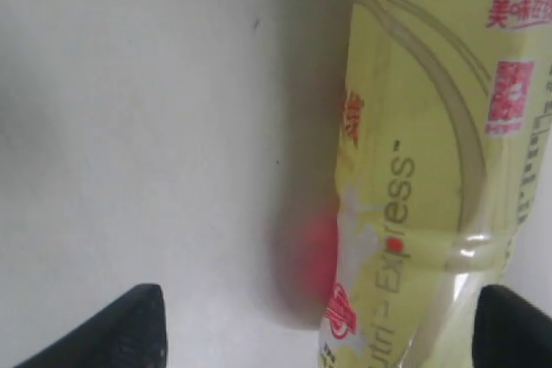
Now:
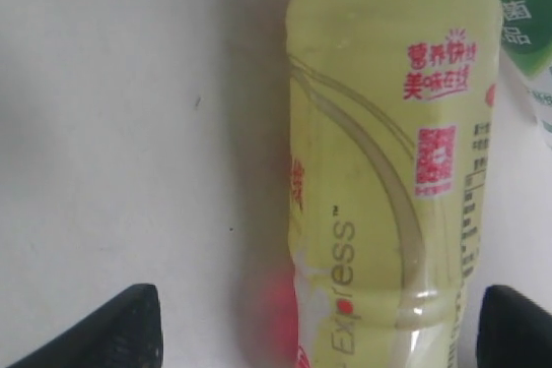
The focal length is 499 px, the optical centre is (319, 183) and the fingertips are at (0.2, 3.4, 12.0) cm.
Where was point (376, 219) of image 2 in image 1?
[439, 156]
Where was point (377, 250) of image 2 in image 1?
[436, 189]
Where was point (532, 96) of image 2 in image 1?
out of view
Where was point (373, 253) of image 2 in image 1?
[432, 192]
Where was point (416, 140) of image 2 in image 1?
[493, 73]
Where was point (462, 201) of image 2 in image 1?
[528, 145]
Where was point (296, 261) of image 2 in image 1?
[344, 198]
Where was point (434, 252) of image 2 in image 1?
[495, 195]
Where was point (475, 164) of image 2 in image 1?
[545, 106]
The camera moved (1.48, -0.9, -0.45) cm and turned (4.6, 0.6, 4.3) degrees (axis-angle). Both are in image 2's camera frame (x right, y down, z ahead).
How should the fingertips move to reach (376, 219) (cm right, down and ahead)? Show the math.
Match in image 1: (439, 156)
Lens distortion: small
With the camera's turn undone = (439, 156) rotated by (-4.6, -0.6, -4.3) degrees = (432, 187)
Disparity in x = 432 - 376 = 56 px
Pixels from centre = 432 - 319 = 113 px
Depth = (focal length * move right - pixels from centre * move ahead) / disparity = (499 * 1.48 - 113 * (-0.45)) / 56 = (738.52 - (-50.85)) / 56 = 789.37 / 56 = 14.1 cm
Right of the camera = (x - centre x) * depth / focal length = (376 - 319) * 14.1 / 499 = 1.6 cm
Down from the camera = (y - centre y) * depth / focal length = (219 - 183) * 14.1 / 499 = 1.0 cm
From the fingertips = (right, down, depth) - fingertips = (1.6, 1.0, 14.1) - (0.2, 3.4, 12.0) = (1.4, -2.4, 2.1) cm
Would the fingertips close on that exact spot? no
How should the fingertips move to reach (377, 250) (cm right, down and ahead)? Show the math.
Match in image 1: (436, 189)
Lens distortion: small
With the camera's turn undone = (436, 189) rotated by (-4.6, -0.6, -4.3) degrees = (433, 220)
Disparity in x = 433 - 377 = 56 px
Pixels from centre = 433 - 319 = 114 px
Depth = (focal length * move right - pixels from centre * move ahead) / disparity = (499 * 1.48 - 114 * (-0.45)) / 56 = (738.52 - (-51.3)) / 56 = 789.82 / 56 = 14.1 cm
Right of the camera = (x - centre x) * depth / focal length = (377 - 319) * 14.1 / 499 = 1.6 cm
Down from the camera = (y - centre y) * depth / focal length = (250 - 183) * 14.1 / 499 = 1.9 cm
From the fingertips = (right, down, depth) - fingertips = (1.6, 1.9, 14.1) - (0.2, 3.4, 12.0) = (1.4, -1.5, 2.1) cm
Would the fingertips close on that exact spot? no
